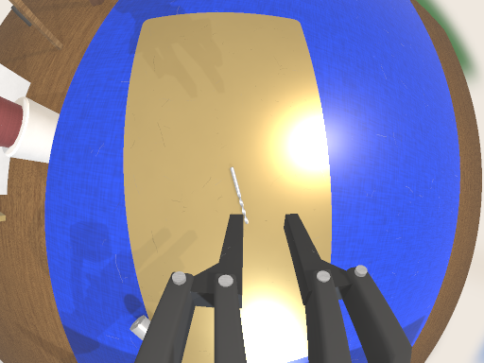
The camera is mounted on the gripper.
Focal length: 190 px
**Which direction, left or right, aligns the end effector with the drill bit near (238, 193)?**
left

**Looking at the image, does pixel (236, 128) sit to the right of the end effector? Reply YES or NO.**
NO.

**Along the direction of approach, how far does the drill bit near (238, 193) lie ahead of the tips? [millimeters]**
82

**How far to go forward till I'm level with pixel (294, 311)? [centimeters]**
3.3

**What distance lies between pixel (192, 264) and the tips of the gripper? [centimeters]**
11.8

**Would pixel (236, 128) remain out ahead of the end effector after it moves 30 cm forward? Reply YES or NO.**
NO.

